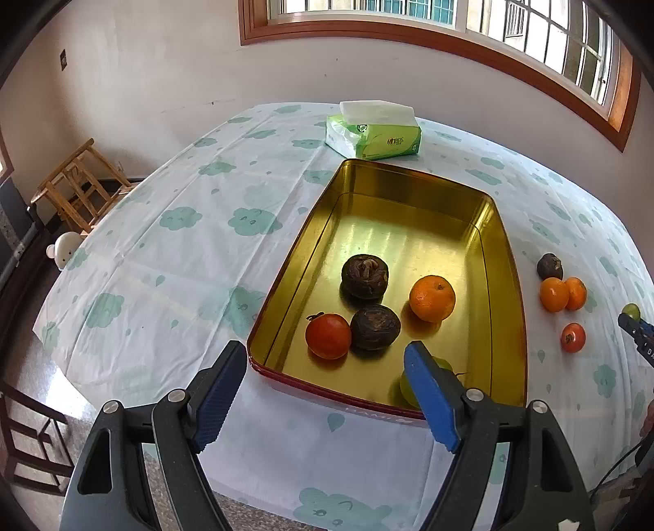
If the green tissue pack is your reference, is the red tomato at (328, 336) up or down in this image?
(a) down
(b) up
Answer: (a) down
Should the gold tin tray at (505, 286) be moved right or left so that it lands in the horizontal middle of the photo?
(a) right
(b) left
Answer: (b) left
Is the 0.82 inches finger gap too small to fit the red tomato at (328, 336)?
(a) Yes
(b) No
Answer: (a) Yes
